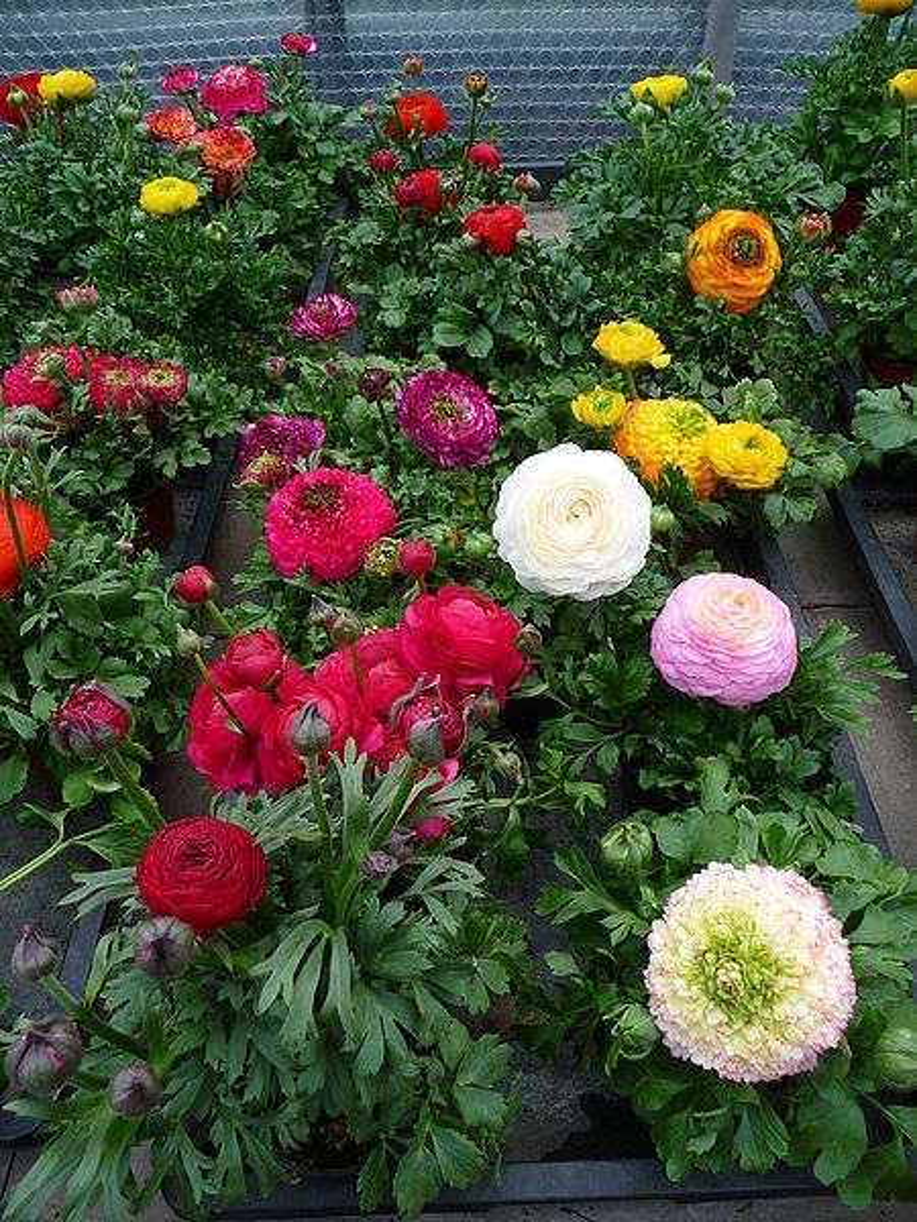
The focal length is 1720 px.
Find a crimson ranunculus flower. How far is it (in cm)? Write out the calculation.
Pixel: (327, 522)
Edge pixels: (267, 548), (388, 495)
Size in the image = sqrt((388 - 267)^2 + (548 - 495)^2) = 132 px
Physical size ≈ 7.8 cm
Distance from the camera = focal length * physical size / size in the image = 1720 * 7.8 / 132 = 101.6 cm
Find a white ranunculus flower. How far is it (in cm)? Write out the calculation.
Pixel: (573, 522)
Edge pixels: (502, 487), (644, 559)
Size in the image = sqrt((644 - 502)^2 + (559 - 487)^2) = 159 px
Physical size ≈ 9.2 cm
Distance from the camera = focal length * physical size / size in the image = 1720 * 9.2 / 159 = 99.5 cm
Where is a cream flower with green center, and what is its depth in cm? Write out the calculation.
Pixel: (750, 974)
Edge pixels: (710, 866), (787, 1074)
Size in the image = sqrt((787 - 710)^2 + (1074 - 866)^2) = 222 px
Physical size ≈ 10.8 cm
Distance from the camera = focal length * physical size / size in the image = 1720 * 10.8 / 222 = 83.7 cm
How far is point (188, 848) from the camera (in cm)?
76.0
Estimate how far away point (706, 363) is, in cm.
131.3
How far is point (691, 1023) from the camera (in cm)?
83.6
